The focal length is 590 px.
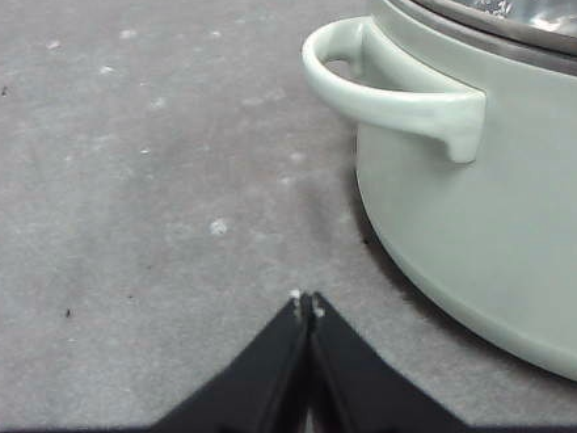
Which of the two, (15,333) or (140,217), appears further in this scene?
(140,217)

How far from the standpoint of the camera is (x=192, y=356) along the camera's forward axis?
25.9cm

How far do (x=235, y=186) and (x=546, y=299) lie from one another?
0.194 meters

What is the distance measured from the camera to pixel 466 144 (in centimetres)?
18.4

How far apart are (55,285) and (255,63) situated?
251mm

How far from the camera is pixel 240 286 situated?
287mm

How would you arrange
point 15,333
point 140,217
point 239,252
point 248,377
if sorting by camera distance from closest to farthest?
1. point 248,377
2. point 15,333
3. point 239,252
4. point 140,217

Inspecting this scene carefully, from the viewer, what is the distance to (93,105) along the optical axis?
0.437 metres

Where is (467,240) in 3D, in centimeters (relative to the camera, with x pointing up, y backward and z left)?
(-0.9, -21.1, -6.4)

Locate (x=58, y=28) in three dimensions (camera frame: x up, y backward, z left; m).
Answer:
(0.177, -0.562, 0.216)

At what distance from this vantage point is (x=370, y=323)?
0.264 meters

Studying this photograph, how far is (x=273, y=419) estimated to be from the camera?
0.275ft

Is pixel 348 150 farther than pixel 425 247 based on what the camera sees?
Yes

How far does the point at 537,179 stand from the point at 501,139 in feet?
0.052

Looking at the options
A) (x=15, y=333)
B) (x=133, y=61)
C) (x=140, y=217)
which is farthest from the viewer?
(x=133, y=61)

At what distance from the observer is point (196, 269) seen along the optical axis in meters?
0.298

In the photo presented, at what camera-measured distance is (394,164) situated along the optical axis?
9.11 inches

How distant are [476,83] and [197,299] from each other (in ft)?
0.546

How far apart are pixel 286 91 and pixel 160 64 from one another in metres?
0.118

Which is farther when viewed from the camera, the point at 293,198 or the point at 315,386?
the point at 293,198

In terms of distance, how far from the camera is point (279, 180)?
34.9 centimetres

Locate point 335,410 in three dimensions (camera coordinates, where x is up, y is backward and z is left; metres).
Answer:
(-0.029, -0.089, -0.007)

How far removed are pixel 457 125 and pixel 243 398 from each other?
0.397ft
